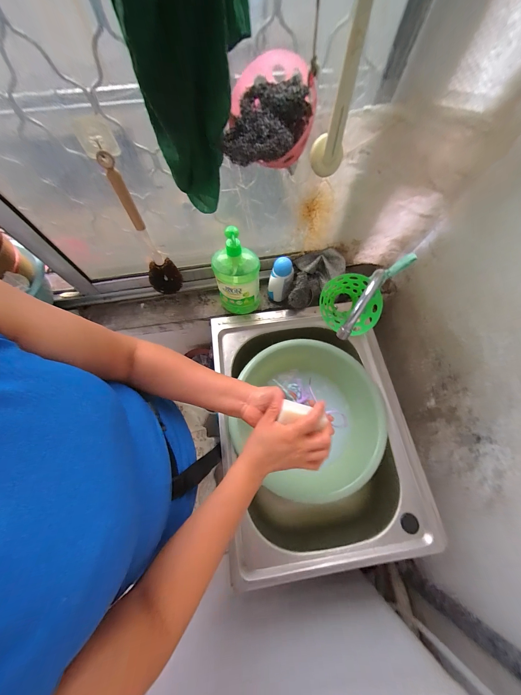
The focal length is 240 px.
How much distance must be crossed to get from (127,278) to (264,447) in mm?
602

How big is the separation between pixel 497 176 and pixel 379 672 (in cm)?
88.6

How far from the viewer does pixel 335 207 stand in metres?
0.576

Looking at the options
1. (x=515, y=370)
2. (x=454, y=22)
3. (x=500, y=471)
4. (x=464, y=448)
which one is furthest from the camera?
(x=464, y=448)

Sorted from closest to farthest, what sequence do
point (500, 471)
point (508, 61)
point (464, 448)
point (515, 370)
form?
1. point (508, 61)
2. point (515, 370)
3. point (500, 471)
4. point (464, 448)

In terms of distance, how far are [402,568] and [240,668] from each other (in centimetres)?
82.4

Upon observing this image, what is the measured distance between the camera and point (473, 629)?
2.019ft

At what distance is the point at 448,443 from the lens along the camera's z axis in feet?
2.152

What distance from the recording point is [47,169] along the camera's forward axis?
0.547m

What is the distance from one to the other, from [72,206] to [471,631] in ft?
5.008

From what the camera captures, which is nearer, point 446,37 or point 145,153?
point 446,37

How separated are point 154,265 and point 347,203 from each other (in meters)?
0.506

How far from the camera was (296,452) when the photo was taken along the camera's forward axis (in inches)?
13.91

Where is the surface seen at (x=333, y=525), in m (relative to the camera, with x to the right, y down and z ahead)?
(0.183, 0.446, 0.593)

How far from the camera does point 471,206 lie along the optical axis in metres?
0.493

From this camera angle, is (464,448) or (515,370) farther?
(464,448)

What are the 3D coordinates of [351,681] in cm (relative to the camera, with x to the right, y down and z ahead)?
(14.7, 53.7, 38.1)

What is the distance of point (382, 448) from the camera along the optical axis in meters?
0.569

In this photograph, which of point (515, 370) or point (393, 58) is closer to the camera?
point (393, 58)

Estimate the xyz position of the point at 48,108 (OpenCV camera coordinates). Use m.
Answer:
(-0.390, -0.439, 0.436)

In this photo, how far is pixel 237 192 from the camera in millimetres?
653

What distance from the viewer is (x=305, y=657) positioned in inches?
17.40

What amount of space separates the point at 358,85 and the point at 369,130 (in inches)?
2.53
